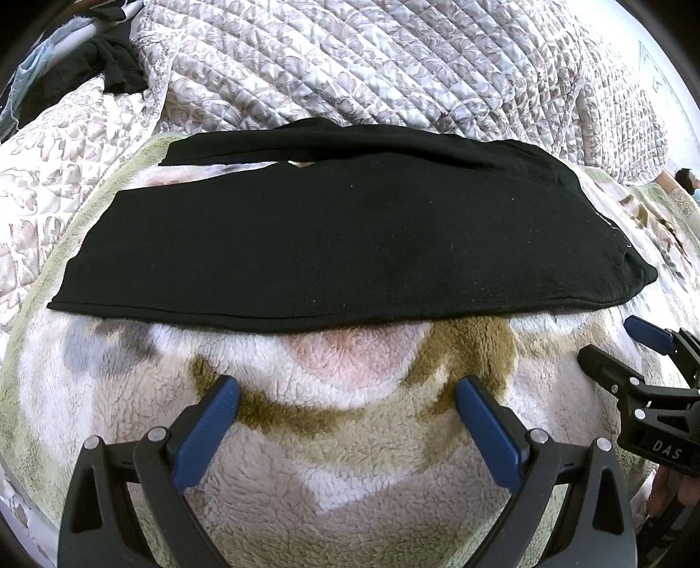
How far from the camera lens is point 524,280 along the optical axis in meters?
0.141

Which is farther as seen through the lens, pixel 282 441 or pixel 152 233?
pixel 152 233

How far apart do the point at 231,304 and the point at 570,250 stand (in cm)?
25.7

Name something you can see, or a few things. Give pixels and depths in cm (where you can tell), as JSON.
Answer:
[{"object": "quilted floral bedspread", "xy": [372, 66]}, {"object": "patterned fleece blanket", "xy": [350, 437], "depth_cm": 9.4}]

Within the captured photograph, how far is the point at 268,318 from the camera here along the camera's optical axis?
0.125m

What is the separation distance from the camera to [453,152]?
9.50 inches

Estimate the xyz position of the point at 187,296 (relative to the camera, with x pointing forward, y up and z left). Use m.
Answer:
(0.129, 0.002, 0.086)

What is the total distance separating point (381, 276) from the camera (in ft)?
0.453

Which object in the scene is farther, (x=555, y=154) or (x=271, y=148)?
(x=555, y=154)

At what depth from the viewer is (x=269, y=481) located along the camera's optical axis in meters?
0.079

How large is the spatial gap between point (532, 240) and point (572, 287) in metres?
0.051

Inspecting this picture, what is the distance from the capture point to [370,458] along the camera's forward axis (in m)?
0.088

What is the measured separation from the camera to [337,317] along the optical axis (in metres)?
0.125

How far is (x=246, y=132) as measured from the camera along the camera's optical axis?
0.248 meters

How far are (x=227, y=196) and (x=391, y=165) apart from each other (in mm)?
145

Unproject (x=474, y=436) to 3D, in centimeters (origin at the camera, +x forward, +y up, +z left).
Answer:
(8.2, -5.0, -4.7)

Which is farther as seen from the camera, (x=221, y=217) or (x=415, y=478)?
(x=221, y=217)

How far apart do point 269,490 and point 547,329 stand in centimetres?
16.4
